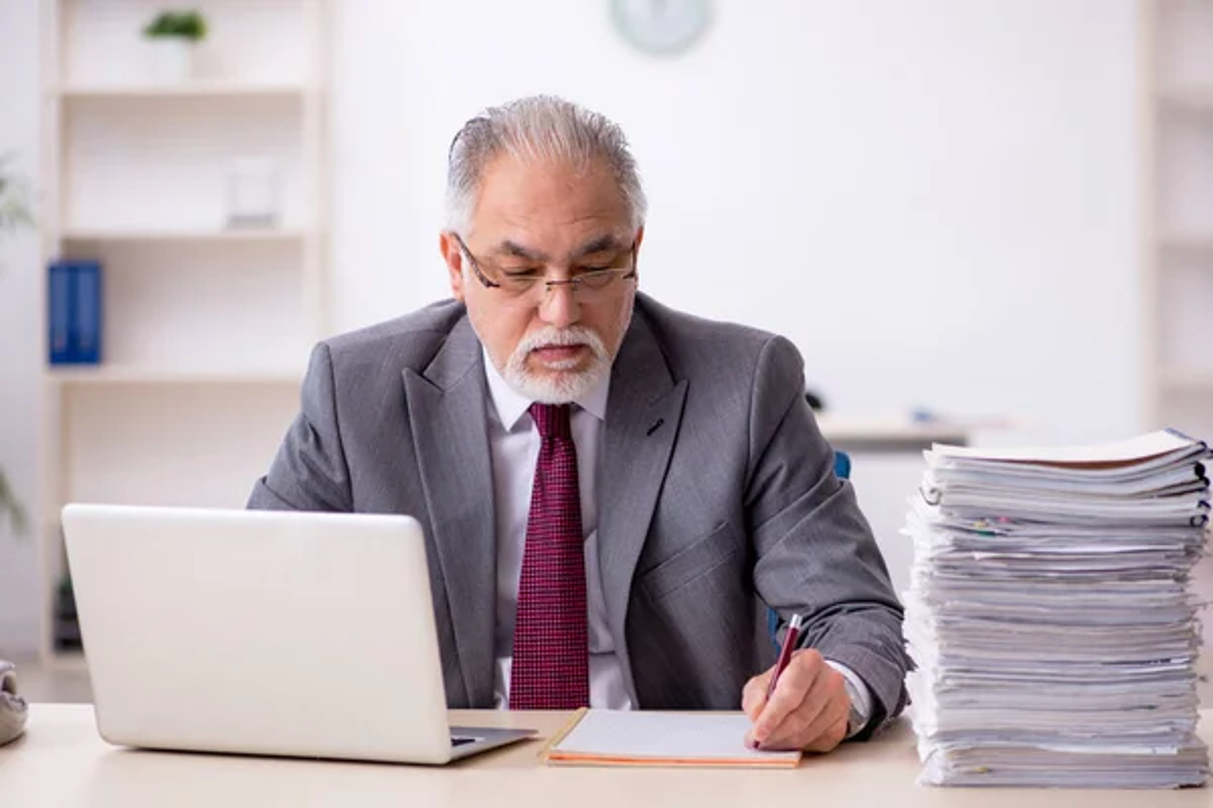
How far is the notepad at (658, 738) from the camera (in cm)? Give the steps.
Edges: (548, 748), (800, 752)
Real span ≈ 23.6 cm
Span in the image = sqrt((800 - 548)^2 + (752 - 748)^2) = 252 px
Focal length ≈ 1750 px
Depth = focal length * real span / span in the image = 1750 * 23.6 / 252 = 163.9 cm
